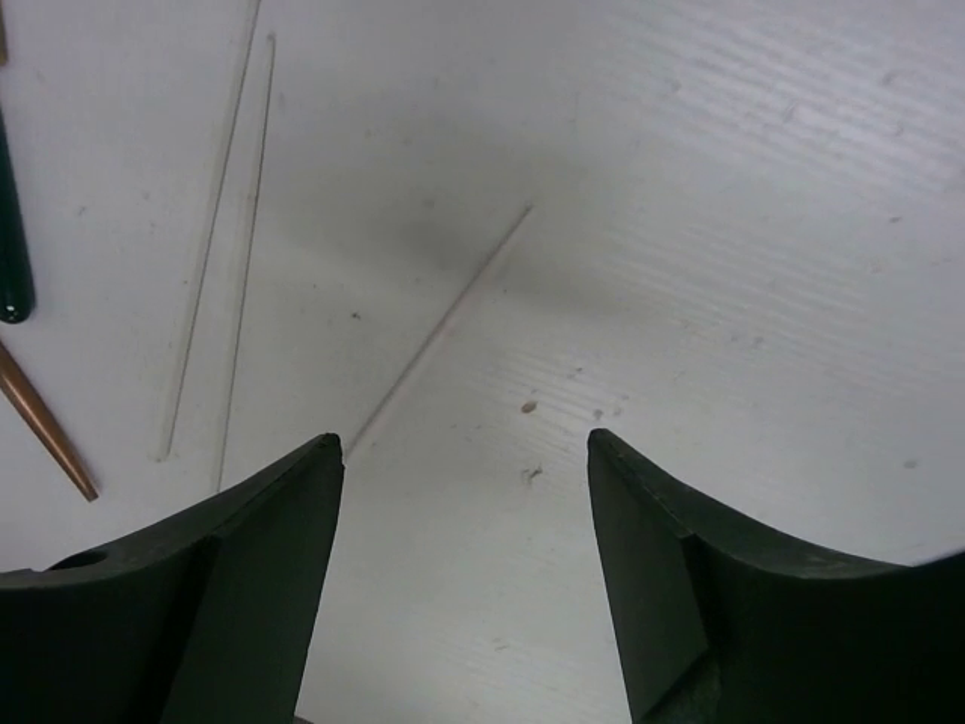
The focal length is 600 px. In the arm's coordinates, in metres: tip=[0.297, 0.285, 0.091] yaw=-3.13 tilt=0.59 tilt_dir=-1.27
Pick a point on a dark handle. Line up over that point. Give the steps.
Dark handle: pixel (15, 263)
Going straight down, the gripper lands at: (505, 363)
Offset right in the picture: about -0.190 m
Offset up in the picture: about 0.035 m
Picture right, in the arm's axes = (cos(yaw), sin(yaw)) = (cos(-3.13), sin(-3.13)) = (-1.000, -0.012)
Picture up, in the arm's axes = (-sin(yaw), cos(yaw)) = (0.012, -1.000)
Move = offset right * picture right + offset up * picture up = -0.190 * (-1.000, -0.012) + 0.035 * (0.012, -1.000) = (0.190, -0.033) m
Goal = tip + move = (0.297, 0.285) + (0.190, -0.033) = (0.487, 0.252) m
Distance to move = sqrt(0.190^2 + (-0.033)^2) = 0.193 m
Lined up to begin with (within 0.02 m)? 0.193 >= 0.02, so no
